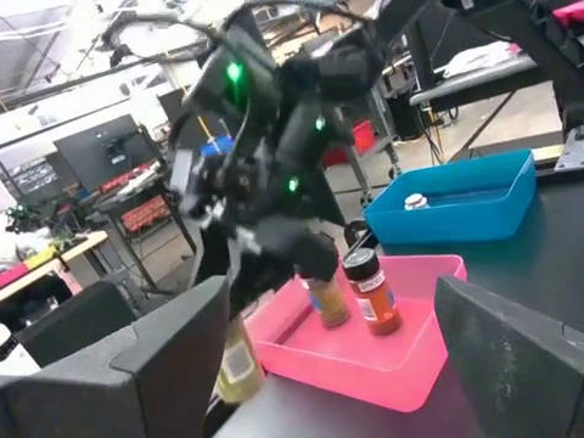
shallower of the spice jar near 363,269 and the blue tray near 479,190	the spice jar
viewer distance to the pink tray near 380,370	36.3 centimetres
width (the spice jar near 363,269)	4.0 centimetres
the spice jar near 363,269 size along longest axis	11.1 centimetres
